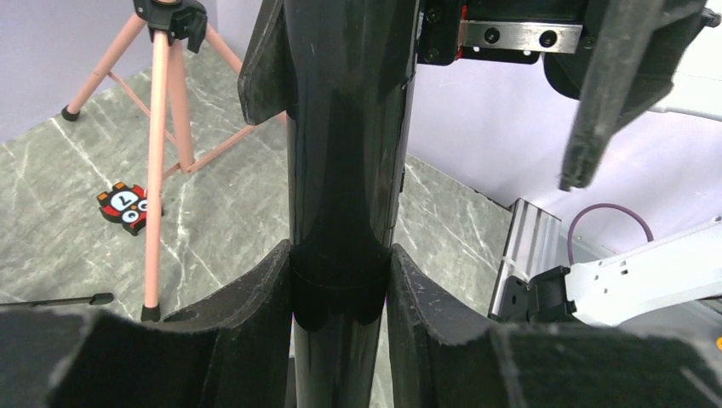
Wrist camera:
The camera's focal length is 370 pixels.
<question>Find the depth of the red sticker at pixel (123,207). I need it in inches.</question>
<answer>18.4 in or so.</answer>
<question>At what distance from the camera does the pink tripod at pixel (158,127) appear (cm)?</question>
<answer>The camera is 34.8 cm from the pink tripod at pixel (158,127).</answer>
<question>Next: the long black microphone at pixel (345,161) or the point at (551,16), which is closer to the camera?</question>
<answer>That's the long black microphone at pixel (345,161).</answer>
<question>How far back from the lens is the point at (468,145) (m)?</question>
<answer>The camera is 0.686 m from the point at (468,145).</answer>
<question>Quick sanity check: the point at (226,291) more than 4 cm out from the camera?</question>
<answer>yep</answer>
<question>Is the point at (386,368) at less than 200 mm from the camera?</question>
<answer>nope</answer>
